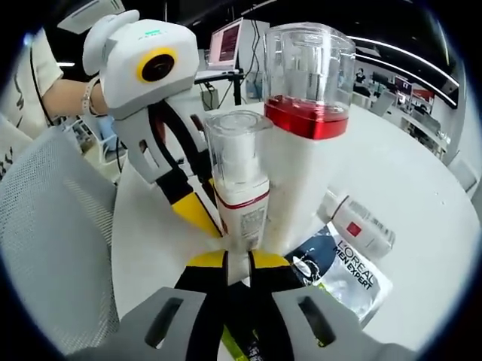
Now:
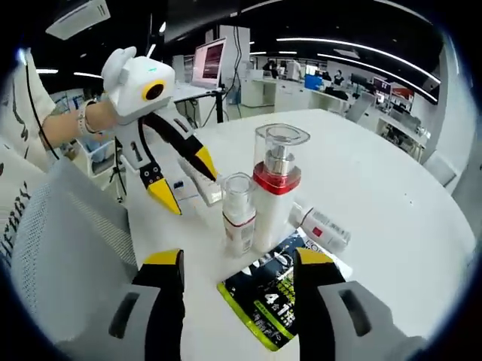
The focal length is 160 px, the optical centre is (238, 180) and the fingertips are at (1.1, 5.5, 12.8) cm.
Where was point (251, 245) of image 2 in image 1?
[260, 245]
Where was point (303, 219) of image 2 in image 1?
[336, 212]
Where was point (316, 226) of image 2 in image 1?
[353, 221]
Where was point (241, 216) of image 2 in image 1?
[242, 186]
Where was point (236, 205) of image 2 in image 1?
[232, 164]
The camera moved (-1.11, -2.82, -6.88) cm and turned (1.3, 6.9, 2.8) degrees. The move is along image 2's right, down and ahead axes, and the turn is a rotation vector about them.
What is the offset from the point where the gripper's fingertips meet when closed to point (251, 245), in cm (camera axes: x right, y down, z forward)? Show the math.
Match in image 1: (260, 245)
Lens distortion: small
Without the rotation = (260, 245) rotated by (-1.3, -6.9, -2.8) degrees = (244, 248)
Disparity in x = 244 - 251 = -7 px, too small to triangulate
Depth by eye ≈ 21.1 cm
Right of the camera ≈ 1.9 cm
Down from the camera ≈ 9.1 cm
From the fingertips = (right, down, depth) - fingertips = (1.9, 9.1, 21.1) - (1.1, 5.5, 12.8) = (0.8, 3.6, 8.3) cm
Between the fingers? no
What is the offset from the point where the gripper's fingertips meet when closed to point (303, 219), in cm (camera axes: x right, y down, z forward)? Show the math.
Match in image 1: (336, 212)
Lens distortion: too large to triangulate
Depth by eye ≈ 22.7 cm
Right of the camera ≈ 10.1 cm
Down from the camera ≈ 6.1 cm
From the fingertips = (right, down, depth) - fingertips = (10.1, 6.1, 22.7) - (1.1, 5.5, 12.8) = (9.0, 0.6, 9.9) cm
Between the fingers? no
